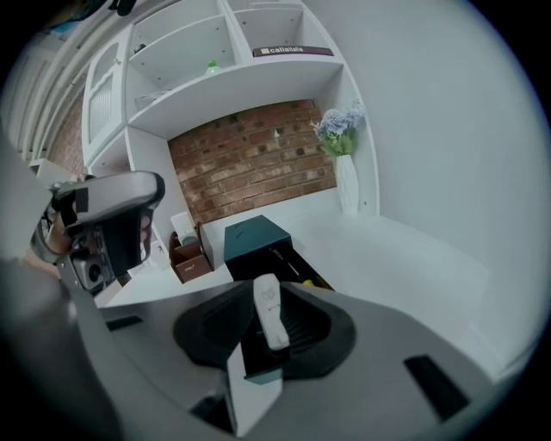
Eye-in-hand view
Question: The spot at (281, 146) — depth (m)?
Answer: 0.561 meters

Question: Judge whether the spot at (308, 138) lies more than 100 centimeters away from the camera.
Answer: no

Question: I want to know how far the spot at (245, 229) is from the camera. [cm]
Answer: 38.7 centimeters

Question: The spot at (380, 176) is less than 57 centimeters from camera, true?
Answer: yes

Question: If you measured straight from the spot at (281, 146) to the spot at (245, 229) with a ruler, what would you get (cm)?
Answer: 43.0 centimeters

